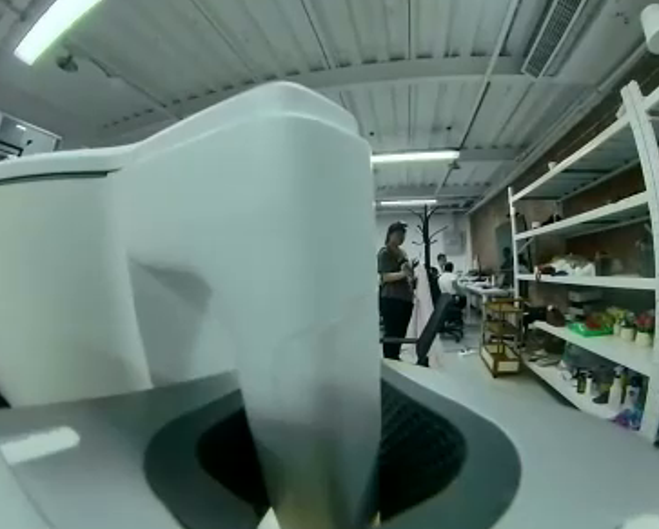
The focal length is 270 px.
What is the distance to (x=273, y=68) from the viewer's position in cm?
216.3

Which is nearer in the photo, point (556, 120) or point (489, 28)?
point (489, 28)

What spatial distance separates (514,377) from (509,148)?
324.4 cm

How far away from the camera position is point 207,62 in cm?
203.3

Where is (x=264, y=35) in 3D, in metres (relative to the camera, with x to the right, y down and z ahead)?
(-0.551, -1.824, 1.748)

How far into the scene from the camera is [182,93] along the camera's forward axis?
2474 mm

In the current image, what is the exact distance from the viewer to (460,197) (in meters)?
4.756

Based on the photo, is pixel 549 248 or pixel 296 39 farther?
pixel 549 248

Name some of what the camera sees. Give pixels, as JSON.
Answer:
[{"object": "handle", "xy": [304, 369]}]

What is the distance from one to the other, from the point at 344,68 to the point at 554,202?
2.833 m

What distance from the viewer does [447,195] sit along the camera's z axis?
479.4cm

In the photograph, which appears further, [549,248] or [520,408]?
[549,248]

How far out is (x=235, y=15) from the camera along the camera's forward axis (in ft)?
4.992

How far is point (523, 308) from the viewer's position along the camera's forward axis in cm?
254.2

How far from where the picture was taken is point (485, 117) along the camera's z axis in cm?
277.2

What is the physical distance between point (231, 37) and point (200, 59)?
0.436 meters

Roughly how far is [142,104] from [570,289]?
202.27 inches

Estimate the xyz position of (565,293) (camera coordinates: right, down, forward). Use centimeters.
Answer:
(252.3, 38.1, 241.4)
